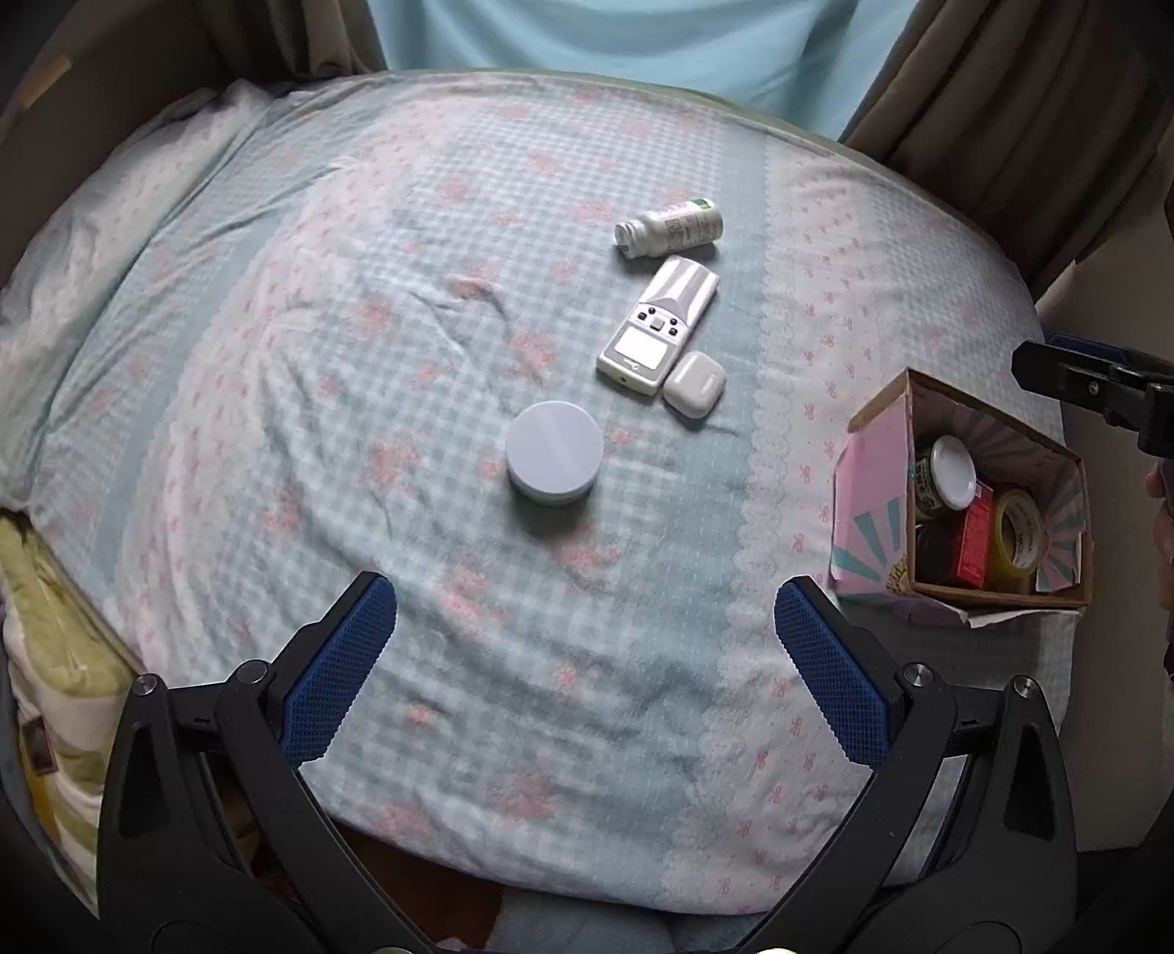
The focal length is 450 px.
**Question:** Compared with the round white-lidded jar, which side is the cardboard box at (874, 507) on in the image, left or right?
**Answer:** Right.

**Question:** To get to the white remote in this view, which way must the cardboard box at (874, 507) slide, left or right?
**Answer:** Left.

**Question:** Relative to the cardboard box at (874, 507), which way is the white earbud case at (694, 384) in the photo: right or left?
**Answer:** Left.

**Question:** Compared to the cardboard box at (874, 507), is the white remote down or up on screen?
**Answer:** Up.

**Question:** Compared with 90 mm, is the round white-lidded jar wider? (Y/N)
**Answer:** N.

